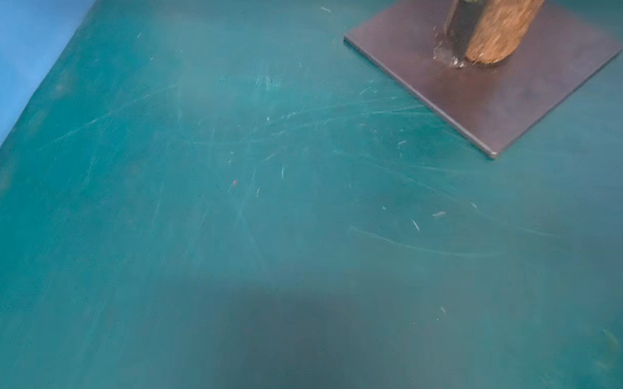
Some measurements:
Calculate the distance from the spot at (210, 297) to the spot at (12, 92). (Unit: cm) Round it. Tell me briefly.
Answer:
Between the spot at (210, 297) and the spot at (12, 92), the distance is 26cm.
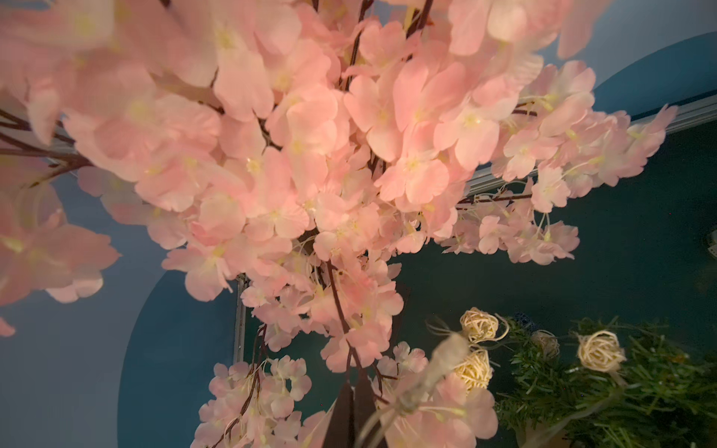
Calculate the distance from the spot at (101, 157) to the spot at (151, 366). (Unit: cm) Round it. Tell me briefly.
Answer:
Between the spot at (101, 157) and the spot at (151, 366), the distance is 45cm.
